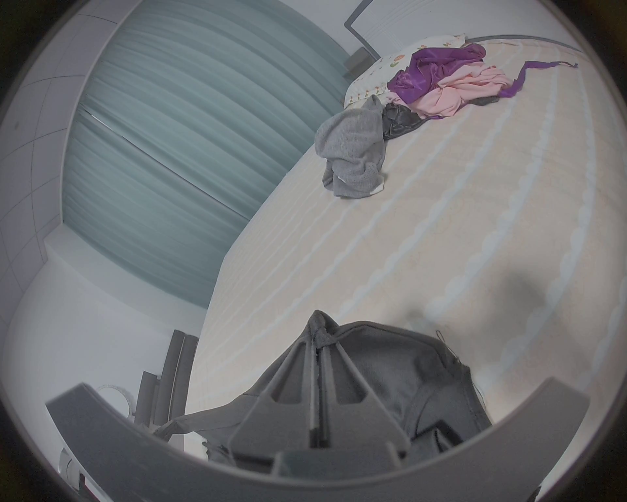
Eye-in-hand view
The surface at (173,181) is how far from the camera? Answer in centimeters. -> Roughly 119.0 centimeters.
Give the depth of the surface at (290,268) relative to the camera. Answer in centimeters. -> Roughly 37.3 centimeters.
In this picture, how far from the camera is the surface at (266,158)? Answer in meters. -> Roughly 1.290 meters.
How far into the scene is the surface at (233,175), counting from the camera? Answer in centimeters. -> Roughly 130.7 centimeters.
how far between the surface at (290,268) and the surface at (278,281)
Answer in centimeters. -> Roughly 4.6 centimeters.
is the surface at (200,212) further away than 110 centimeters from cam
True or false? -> True.
